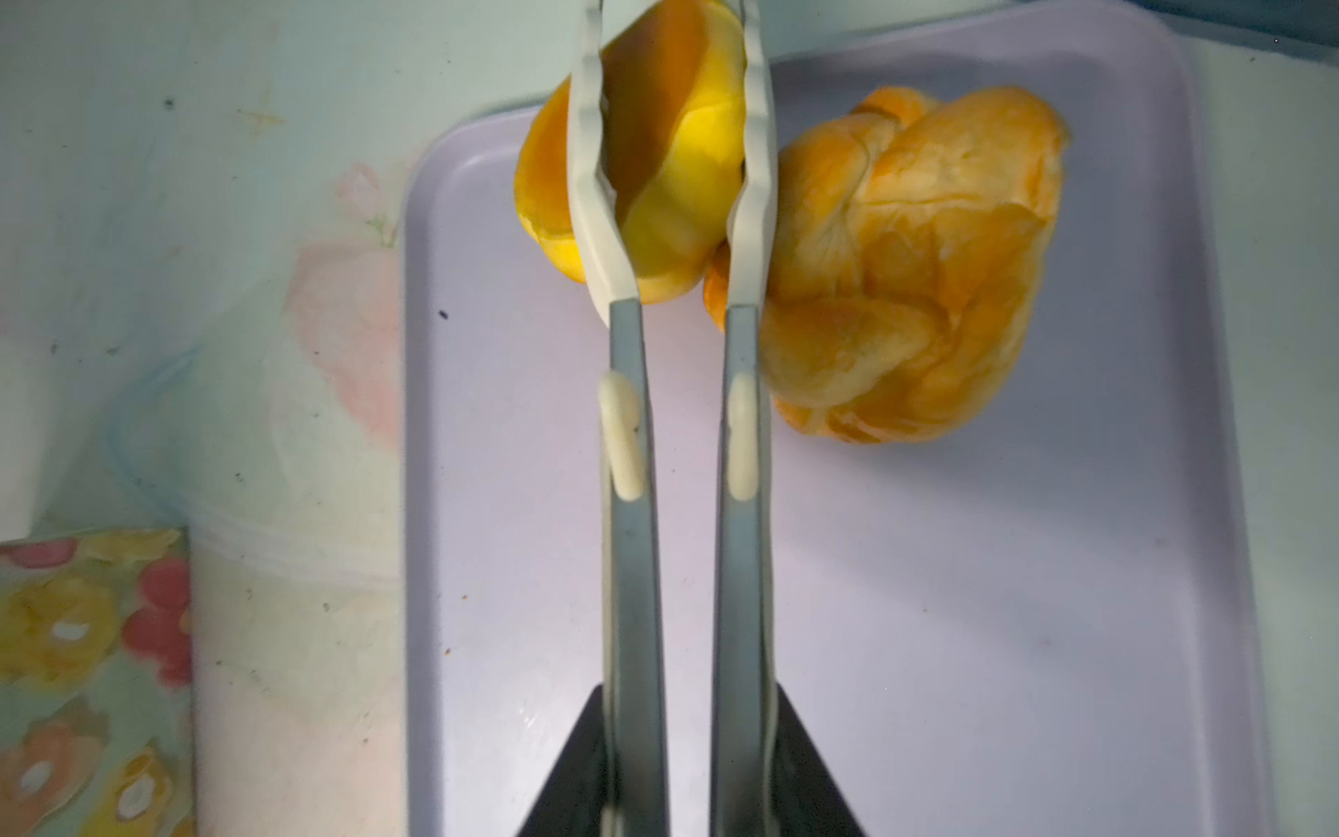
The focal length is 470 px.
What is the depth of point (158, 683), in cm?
20.5
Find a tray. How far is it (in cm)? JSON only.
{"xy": [1020, 675], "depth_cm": 15.0}
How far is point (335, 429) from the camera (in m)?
0.206
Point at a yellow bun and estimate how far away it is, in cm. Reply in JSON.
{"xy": [918, 199], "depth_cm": 11.6}
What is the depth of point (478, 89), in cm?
19.5
